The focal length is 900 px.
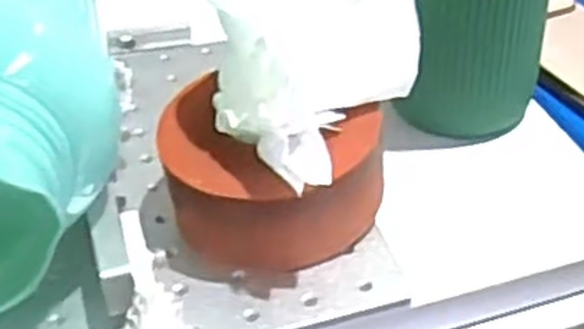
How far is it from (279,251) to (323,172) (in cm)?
4.9

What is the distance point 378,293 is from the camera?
0.397 meters

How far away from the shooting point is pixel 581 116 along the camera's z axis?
1.622ft

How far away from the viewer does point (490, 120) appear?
501mm

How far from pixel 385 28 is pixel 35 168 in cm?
16.4

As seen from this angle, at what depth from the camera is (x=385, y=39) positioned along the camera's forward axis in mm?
413

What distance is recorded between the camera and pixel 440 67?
0.489 metres

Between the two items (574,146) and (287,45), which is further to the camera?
(574,146)

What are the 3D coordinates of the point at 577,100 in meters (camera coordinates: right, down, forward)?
(0.163, -0.036, 0.499)

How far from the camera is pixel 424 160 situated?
1.578ft

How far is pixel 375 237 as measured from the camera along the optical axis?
425 millimetres

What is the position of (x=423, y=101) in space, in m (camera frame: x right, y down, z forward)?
(0.073, -0.035, 0.499)

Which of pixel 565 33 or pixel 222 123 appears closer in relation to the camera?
pixel 222 123

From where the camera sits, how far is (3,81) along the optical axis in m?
0.357

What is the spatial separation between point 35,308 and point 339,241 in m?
0.129

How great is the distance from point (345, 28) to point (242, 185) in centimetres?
8.7

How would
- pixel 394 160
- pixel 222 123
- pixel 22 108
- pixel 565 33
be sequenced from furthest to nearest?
pixel 565 33
pixel 394 160
pixel 222 123
pixel 22 108

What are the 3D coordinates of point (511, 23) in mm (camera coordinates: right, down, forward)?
(118, -76, 474)

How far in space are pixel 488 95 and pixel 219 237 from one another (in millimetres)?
179

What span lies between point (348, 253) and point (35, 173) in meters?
0.143

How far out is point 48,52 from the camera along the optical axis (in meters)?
0.373

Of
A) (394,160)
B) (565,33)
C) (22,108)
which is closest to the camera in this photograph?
(22,108)
